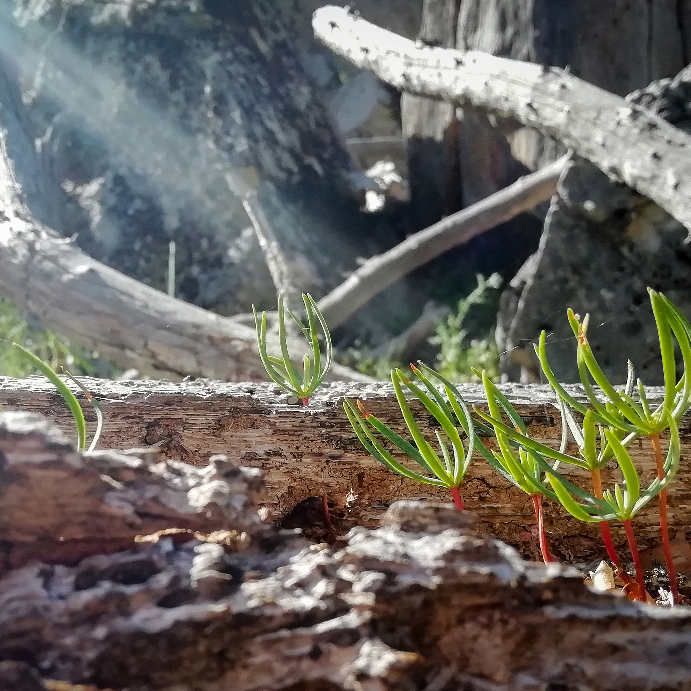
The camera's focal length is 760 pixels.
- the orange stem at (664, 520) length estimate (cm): 3.9
